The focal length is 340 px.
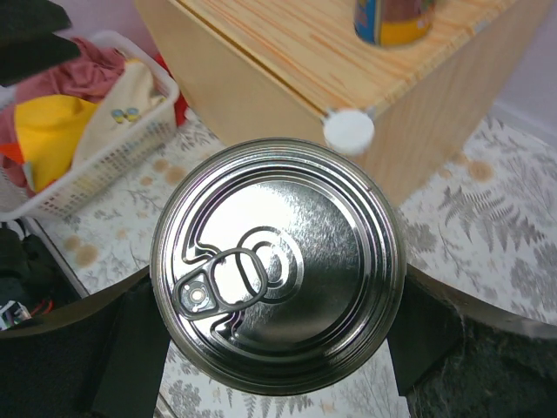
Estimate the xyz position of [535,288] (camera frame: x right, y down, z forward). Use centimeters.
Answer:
(36.1, 10.7, 47.8)

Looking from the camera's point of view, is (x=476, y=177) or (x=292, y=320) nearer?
(x=292, y=320)

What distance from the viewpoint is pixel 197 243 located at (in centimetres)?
10.9

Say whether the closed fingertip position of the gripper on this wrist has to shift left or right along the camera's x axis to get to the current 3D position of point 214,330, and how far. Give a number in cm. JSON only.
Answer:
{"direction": "left", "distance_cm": 2.0}

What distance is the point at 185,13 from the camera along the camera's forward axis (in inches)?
13.36

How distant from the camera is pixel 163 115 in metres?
0.575

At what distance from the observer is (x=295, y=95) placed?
0.273 metres

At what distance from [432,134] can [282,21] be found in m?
0.214

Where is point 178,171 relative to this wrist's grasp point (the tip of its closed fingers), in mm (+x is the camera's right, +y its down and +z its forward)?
(-188, -94, 475)

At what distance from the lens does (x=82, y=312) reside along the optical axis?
0.269 feet

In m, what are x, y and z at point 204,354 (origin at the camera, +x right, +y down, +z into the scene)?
(-0.024, 0.044, 0.105)

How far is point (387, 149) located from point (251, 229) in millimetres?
249

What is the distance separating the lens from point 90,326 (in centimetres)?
7.6

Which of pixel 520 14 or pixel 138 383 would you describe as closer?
pixel 138 383

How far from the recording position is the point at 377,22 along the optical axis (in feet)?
0.858

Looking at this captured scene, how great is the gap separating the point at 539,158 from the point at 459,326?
0.636 m

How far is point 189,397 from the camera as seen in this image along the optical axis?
1.530 ft

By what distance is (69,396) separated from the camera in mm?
70

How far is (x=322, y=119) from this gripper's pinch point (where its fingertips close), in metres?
0.146

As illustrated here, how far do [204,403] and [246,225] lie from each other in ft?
1.454

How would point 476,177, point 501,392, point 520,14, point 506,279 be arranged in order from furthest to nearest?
point 476,177, point 506,279, point 520,14, point 501,392

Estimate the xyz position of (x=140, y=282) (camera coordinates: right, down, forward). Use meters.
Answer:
(-0.044, 0.022, 0.105)

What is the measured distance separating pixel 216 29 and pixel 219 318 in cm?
29.5

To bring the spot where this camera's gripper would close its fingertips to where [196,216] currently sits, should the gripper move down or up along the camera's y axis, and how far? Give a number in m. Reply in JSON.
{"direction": "up", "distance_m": 0.017}

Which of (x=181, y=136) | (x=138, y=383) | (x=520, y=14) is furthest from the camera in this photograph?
(x=181, y=136)

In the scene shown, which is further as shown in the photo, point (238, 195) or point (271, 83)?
point (271, 83)

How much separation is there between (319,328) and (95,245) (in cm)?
57.6
